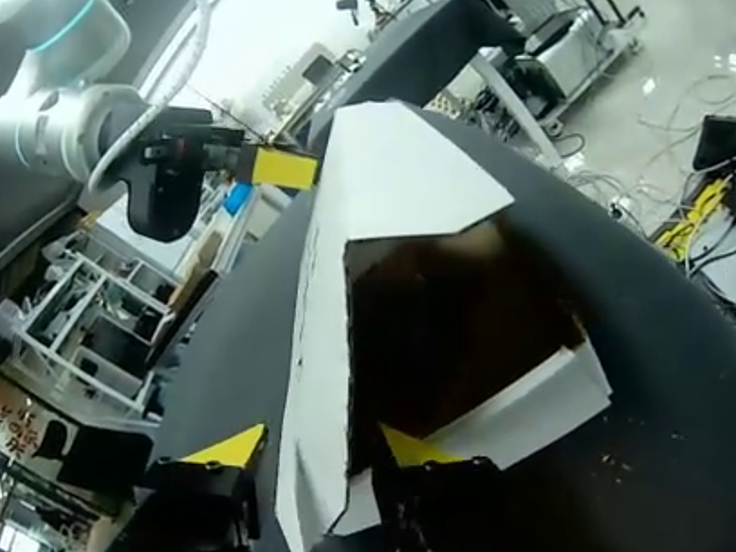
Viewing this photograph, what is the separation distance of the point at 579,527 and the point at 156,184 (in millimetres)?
317

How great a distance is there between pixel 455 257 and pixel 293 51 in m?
4.605

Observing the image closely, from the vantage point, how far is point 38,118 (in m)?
0.227

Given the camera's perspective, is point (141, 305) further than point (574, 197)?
Yes

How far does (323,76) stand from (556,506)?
4.603 m

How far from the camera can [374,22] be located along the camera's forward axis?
3609mm

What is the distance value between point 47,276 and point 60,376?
93.2cm

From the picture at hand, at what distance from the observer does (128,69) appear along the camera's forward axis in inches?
132.64

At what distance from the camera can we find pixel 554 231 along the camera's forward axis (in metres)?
0.183

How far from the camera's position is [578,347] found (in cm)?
10.1

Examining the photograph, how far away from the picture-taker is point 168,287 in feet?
11.682

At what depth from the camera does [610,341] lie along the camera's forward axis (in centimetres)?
12.6

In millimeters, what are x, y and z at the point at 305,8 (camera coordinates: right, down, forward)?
(-610, -3134, 3578)

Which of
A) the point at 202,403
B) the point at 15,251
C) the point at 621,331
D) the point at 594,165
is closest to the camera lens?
the point at 621,331

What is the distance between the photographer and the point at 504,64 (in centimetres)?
142.5

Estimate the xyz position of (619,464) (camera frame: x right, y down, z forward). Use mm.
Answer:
(88, 61, 96)

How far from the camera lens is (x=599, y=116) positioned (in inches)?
49.17

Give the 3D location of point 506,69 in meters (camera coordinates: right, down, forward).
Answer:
(0.643, -0.924, 1.449)

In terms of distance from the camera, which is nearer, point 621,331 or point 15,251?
point 621,331

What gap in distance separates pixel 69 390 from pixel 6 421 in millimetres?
693

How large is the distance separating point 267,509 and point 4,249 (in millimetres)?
4083

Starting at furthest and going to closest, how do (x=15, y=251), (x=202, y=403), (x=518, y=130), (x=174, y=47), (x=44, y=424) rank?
1. (x=174, y=47)
2. (x=15, y=251)
3. (x=44, y=424)
4. (x=518, y=130)
5. (x=202, y=403)

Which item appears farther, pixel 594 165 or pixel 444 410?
pixel 594 165
